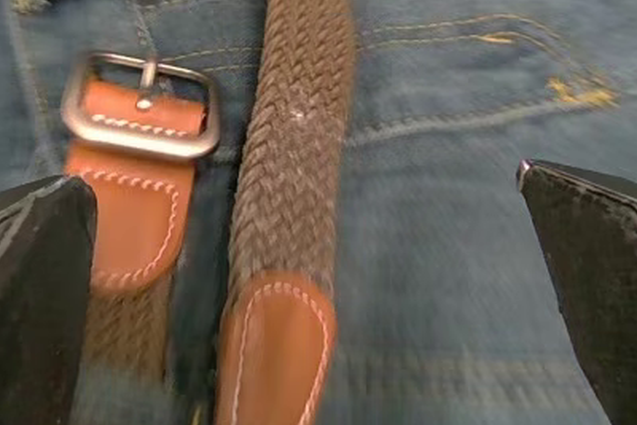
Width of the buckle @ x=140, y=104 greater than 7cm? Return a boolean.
false
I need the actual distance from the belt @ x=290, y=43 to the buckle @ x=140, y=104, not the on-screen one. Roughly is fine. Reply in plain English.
Somewhere around 4cm.
